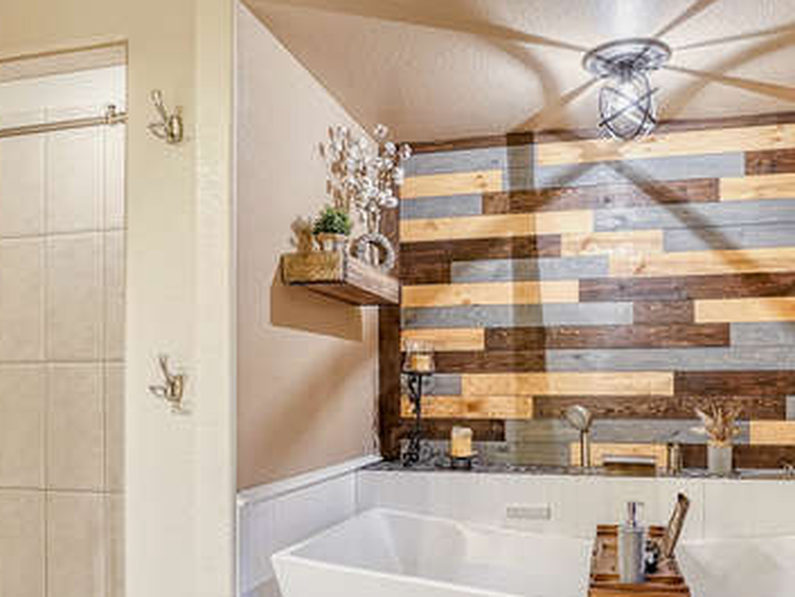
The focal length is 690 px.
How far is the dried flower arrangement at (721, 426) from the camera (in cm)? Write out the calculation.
Opposite edges: (695, 411), (742, 411)
Physical size ≈ 18.7 cm
Size in the image = 742 - 695 = 47 px
Distance = focal length * physical size / size in the image = 690 * 18.7 / 47 = 274.5 cm
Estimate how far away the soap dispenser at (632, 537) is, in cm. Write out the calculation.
Opposite edges: (631, 500), (631, 583)
Physical size ≈ 21.5 cm
Size in the image = 583 - 500 = 83 px
Distance = focal length * physical size / size in the image = 690 * 21.5 / 83 = 178.7 cm
